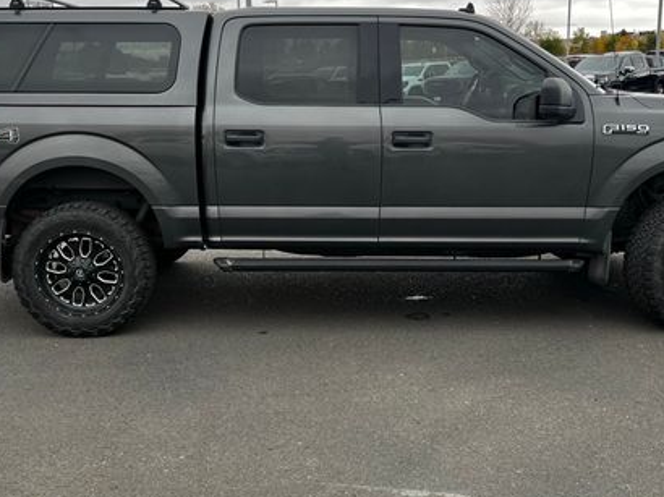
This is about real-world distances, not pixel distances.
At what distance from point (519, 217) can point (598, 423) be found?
1530 mm

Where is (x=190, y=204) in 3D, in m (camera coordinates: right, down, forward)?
(-0.88, -0.27, 5.02)

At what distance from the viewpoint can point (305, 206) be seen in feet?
16.5

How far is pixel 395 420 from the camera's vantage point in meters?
3.94

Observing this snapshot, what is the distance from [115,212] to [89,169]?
1.05ft

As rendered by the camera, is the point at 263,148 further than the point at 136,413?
Yes

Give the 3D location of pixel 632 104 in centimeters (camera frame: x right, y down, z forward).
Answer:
(185, -89, 504)

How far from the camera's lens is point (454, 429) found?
3835 mm

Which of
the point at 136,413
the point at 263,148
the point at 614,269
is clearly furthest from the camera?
the point at 614,269

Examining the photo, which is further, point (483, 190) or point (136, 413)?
point (483, 190)

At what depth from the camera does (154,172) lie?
4947 mm

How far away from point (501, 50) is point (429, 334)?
182cm

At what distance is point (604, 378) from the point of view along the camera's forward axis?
445cm

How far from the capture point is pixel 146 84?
497cm

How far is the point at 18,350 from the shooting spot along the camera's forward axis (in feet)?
16.3

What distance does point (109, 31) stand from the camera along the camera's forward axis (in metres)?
5.02

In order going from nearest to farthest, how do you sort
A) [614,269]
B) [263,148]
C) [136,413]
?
[136,413] < [263,148] < [614,269]

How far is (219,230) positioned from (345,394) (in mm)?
1443

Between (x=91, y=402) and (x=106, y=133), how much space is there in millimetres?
1653

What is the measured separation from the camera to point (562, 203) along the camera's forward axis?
501 centimetres

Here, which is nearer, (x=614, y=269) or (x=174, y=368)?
(x=174, y=368)

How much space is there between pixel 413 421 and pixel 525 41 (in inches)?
101

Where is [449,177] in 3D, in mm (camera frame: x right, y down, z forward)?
(715, -435, 4956)
